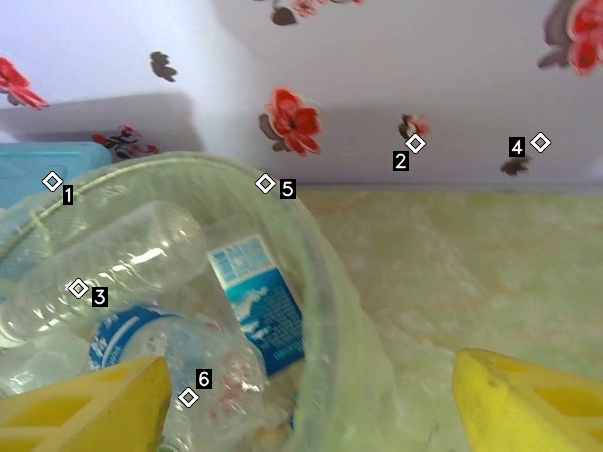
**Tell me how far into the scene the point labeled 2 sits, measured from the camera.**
About 48 cm.

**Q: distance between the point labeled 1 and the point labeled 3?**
About 29 cm.

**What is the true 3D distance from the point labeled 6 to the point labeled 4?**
About 46 cm.

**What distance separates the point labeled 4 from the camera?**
About 43 cm.

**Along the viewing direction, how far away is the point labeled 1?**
About 46 cm.

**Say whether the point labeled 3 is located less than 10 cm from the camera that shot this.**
No.

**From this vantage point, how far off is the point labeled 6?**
About 20 cm.

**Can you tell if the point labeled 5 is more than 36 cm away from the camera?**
No.

